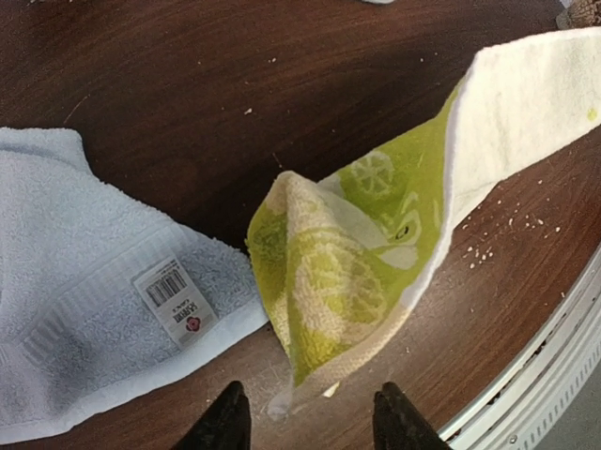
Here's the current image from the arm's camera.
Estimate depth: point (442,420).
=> Roughly 21.1 cm from the viewpoint.
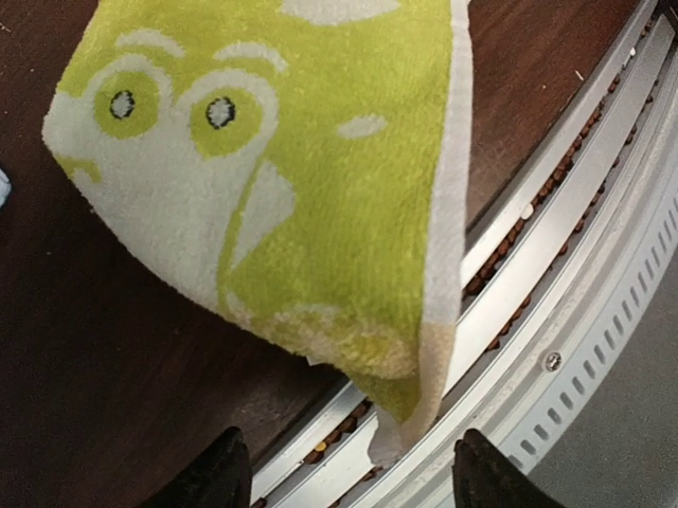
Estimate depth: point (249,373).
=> Roughly 13.3 cm from the viewpoint.
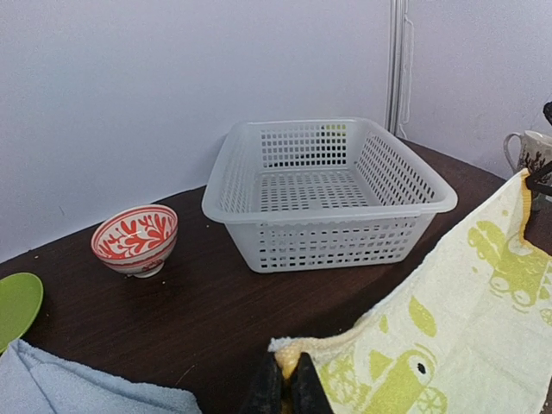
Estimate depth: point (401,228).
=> Roughly 28.0 cm from the viewpoint.
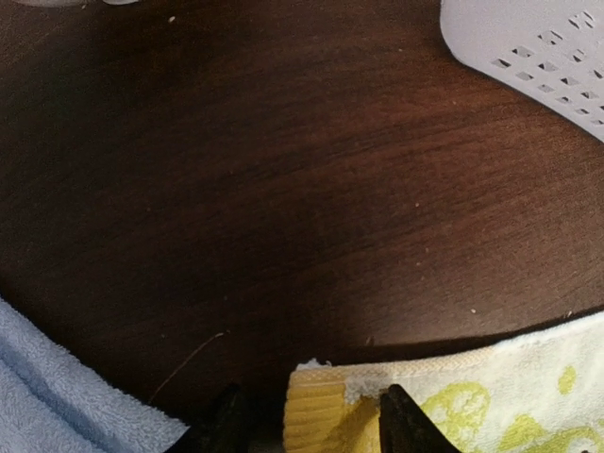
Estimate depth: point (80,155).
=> Roughly 9.8 cm from the viewpoint.
